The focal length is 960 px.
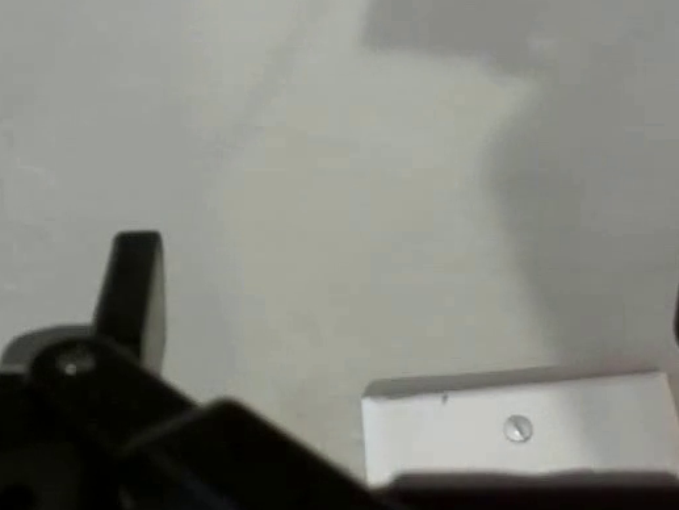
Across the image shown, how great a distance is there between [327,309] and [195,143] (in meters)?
0.075

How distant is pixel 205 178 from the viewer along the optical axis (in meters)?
0.309

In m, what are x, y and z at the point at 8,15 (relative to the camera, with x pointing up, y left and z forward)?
(0.090, 0.125, 0.348)

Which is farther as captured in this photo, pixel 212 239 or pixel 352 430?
pixel 212 239

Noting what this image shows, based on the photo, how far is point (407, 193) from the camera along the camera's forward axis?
29.9 cm

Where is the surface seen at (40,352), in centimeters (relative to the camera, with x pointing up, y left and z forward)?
(-1.2, 3.6, 11.5)

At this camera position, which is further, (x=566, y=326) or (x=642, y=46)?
(x=642, y=46)

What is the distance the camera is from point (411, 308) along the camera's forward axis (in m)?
0.284

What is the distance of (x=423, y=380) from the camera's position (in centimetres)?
27.4

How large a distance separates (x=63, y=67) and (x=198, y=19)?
2.03 inches

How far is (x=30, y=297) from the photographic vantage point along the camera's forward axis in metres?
0.298

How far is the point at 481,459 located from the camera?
0.844 ft

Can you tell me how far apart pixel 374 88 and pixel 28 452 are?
225 mm

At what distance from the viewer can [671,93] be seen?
0.305m

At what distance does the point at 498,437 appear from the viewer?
260 mm

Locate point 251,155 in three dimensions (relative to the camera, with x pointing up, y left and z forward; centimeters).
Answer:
(3.2, 2.9, 31.1)

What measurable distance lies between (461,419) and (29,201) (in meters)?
0.156

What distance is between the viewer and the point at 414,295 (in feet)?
0.935

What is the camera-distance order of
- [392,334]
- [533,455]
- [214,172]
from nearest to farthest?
[533,455], [392,334], [214,172]

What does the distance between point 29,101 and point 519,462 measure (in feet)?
0.663

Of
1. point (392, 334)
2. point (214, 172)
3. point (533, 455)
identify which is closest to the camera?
point (533, 455)

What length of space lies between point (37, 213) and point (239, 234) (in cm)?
7.0

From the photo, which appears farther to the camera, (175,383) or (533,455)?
(175,383)
